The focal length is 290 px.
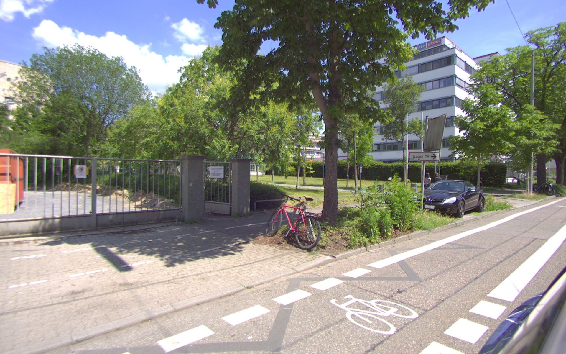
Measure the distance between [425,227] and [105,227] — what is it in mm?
8644

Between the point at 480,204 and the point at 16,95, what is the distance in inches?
1491

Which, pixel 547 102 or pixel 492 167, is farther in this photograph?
pixel 492 167

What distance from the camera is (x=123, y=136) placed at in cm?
2385

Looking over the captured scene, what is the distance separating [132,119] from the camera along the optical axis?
71.2 ft

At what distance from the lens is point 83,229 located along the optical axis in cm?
733

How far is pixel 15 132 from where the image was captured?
120 feet

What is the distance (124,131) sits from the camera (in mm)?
23506

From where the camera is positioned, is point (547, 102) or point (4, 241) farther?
point (547, 102)

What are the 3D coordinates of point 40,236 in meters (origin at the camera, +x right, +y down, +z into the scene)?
(-5.46, 1.38, 6.70)

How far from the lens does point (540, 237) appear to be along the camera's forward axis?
7095 mm

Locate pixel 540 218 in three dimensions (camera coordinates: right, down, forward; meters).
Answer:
(9.33, 1.54, 10.45)

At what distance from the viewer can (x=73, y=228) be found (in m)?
7.19

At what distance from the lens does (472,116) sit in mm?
14135

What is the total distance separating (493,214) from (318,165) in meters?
45.7

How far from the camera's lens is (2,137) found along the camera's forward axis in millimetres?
34875

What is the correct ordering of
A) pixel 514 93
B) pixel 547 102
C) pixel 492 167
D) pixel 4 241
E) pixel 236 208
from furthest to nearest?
pixel 492 167, pixel 514 93, pixel 547 102, pixel 236 208, pixel 4 241

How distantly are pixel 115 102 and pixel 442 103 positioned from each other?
46262mm

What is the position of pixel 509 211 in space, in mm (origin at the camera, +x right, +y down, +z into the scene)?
(9783, 1559, 12433)

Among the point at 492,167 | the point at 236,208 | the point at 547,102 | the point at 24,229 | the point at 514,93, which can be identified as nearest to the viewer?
the point at 24,229

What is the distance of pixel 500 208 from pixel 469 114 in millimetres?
4397

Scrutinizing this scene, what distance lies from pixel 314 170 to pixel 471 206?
40.4 metres

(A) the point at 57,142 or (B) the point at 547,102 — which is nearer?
(B) the point at 547,102
